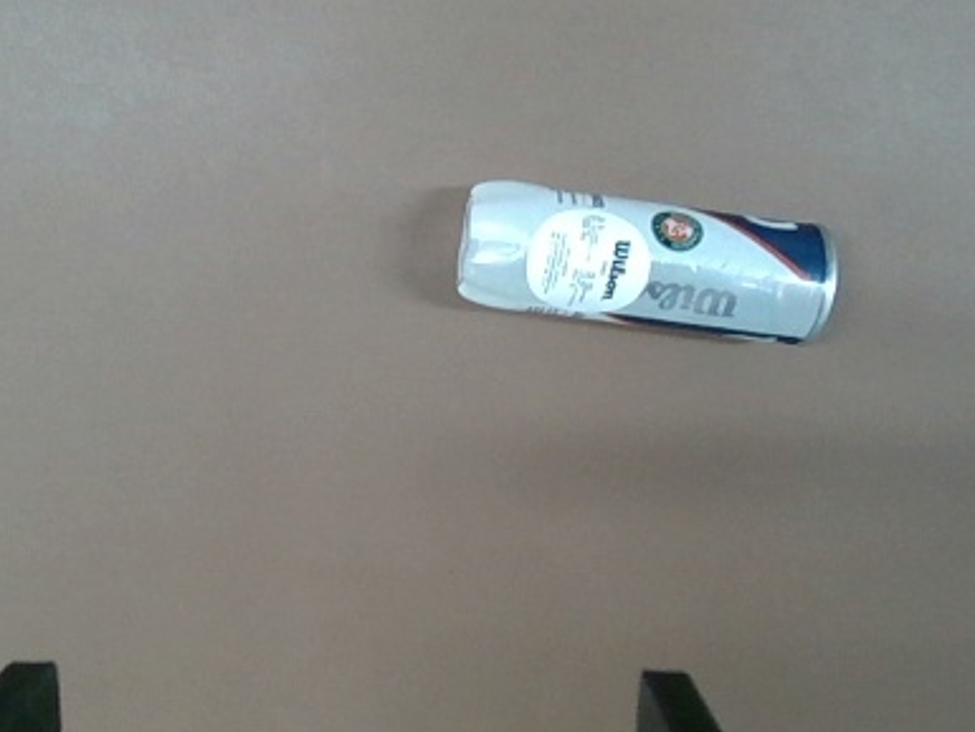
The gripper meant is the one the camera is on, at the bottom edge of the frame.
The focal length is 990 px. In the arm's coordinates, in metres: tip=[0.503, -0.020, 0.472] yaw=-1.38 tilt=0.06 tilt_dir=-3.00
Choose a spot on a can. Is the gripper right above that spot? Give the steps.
Can: at (543, 249)
Where the gripper would land: (400, 343)
Gap right in the image ≈ 0.083 m
Gap up in the image ≈ 0.062 m
Image right, in the arm's axes = (cos(yaw), sin(yaw)) = (cos(-1.38), sin(-1.38)) = (0.190, -0.982)
Image up, in the arm's axes = (-sin(yaw), cos(yaw)) = (0.982, 0.190)
Move = gap right · image right + gap up · image up = 0.083 · (0.190, -0.982) + 0.062 · (0.982, 0.190) = (0.077, -0.070) m
Target = tip + move = (0.503, -0.020) + (0.077, -0.070) = (0.580, -0.090) m
Length of the move = √(0.077² + (-0.070)²) = 0.104 m
Lined up (within 0.02 m)? 0.104 ≥ 0.02, so no
